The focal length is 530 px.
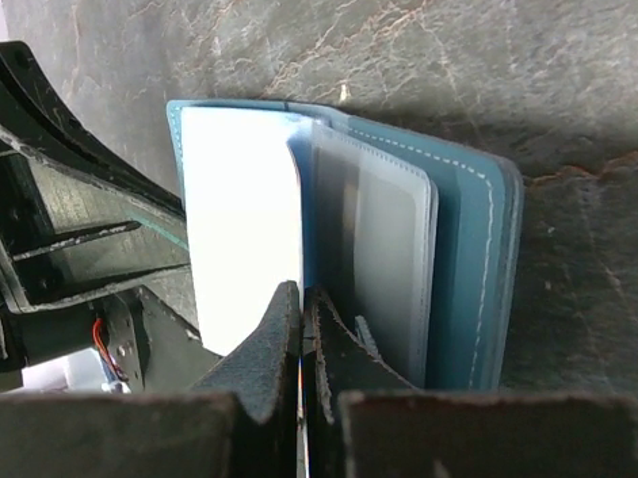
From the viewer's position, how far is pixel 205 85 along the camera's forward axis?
0.210 metres

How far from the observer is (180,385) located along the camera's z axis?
31.4 centimetres

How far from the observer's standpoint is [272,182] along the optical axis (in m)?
0.162

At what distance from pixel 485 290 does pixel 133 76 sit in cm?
23.6

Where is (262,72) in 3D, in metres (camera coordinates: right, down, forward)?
(-0.019, -0.056, 0.176)

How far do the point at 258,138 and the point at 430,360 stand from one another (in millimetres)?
86

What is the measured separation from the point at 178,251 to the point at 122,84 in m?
0.130

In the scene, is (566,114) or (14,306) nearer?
(566,114)

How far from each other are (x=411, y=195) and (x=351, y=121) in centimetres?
3.7

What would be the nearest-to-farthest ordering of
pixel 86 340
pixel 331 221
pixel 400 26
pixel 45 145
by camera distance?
1. pixel 400 26
2. pixel 331 221
3. pixel 45 145
4. pixel 86 340

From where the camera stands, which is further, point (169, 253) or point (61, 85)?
point (61, 85)

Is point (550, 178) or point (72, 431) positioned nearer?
point (72, 431)

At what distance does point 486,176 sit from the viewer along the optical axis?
0.300 feet

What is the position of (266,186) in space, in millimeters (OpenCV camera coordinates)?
(-16, -16, 165)

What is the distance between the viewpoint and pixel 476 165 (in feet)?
0.307

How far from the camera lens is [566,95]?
0.097m

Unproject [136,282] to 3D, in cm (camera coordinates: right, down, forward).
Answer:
(-7.4, 1.7, 21.3)

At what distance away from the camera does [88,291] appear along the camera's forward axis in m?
0.209

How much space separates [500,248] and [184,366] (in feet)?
0.815

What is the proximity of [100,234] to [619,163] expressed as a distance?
0.586 ft

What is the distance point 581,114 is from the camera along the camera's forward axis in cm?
9.6

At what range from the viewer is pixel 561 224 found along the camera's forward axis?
0.104 meters

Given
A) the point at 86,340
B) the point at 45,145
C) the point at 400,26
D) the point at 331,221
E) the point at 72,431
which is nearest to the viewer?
the point at 72,431
